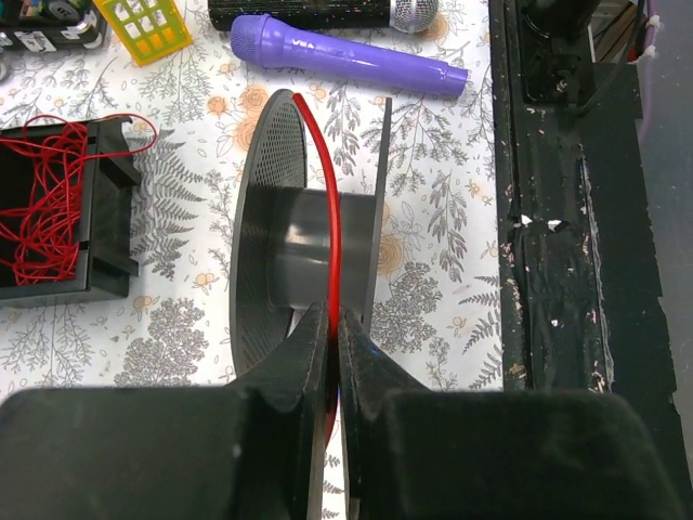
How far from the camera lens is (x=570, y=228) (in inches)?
15.49

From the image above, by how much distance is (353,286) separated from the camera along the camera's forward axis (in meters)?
0.24

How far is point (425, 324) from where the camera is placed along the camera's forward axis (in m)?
0.37

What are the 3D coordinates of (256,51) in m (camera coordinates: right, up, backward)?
(-0.079, 0.205, -0.408)

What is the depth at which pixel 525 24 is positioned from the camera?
1.445ft

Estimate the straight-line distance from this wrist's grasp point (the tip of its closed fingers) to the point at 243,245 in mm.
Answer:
75

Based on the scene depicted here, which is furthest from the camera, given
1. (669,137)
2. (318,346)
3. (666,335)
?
(669,137)

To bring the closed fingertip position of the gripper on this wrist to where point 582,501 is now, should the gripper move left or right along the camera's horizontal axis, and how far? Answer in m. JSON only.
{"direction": "right", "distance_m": 0.018}

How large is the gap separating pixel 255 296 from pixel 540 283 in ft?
0.90

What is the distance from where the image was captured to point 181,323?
1.240ft

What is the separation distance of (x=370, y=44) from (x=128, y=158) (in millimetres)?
261

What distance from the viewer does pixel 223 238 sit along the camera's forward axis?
39.7cm

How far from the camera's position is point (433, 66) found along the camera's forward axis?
40.5cm

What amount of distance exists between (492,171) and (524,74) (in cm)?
11.7

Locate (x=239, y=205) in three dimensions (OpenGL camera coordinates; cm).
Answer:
(-4.6, 2.7, -19.8)

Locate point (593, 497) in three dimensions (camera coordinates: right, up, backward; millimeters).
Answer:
(17, -16, -29)

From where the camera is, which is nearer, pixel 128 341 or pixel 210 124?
pixel 128 341

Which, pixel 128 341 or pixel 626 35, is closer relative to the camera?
pixel 128 341

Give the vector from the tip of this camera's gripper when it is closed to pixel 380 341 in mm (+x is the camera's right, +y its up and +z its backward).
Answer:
(38, -49, -219)

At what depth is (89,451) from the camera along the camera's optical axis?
30 mm

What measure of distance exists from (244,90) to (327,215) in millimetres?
253

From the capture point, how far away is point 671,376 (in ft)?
1.16

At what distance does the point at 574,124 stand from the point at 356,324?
0.41 m

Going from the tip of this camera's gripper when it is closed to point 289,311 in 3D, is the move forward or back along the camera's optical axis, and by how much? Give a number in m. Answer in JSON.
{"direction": "forward", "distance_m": 0.157}

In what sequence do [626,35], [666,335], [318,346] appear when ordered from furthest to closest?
[626,35]
[666,335]
[318,346]

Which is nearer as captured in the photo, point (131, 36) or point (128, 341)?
point (128, 341)
